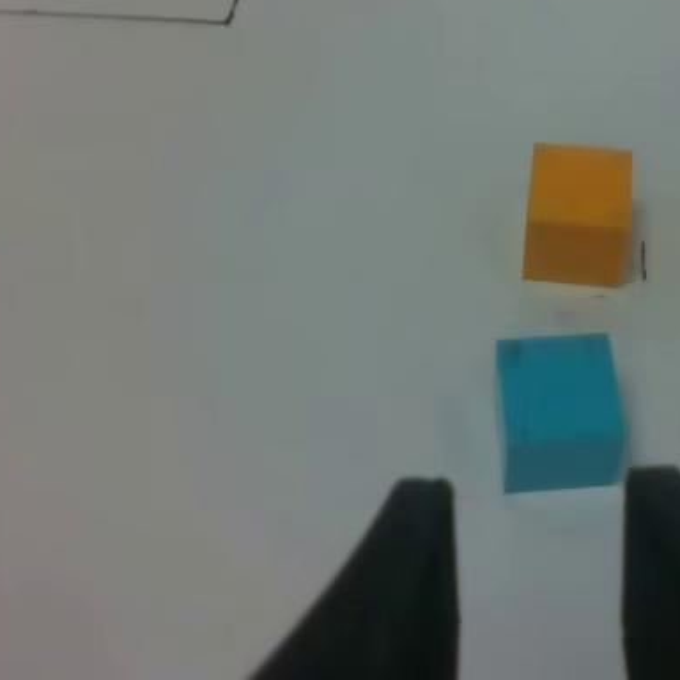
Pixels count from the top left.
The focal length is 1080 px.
The orange cube near (581,211) — left of the gripper or not? Answer in JSON. Answer: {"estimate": false}
How far past the fingertips, in the pointing direction, is the orange cube near (581,211) in mm? Answer in JSON. Answer: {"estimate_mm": 280}
sideways offset the blue cube near (560,411) vs gripper
Use mm. Answer in JSON. Count right as positive. Answer: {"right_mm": 26}
Tool tip moves 300 millimeters along its heading. Still short of the blue cube near (560,411) afterwards? Answer in JSON. Answer: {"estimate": false}
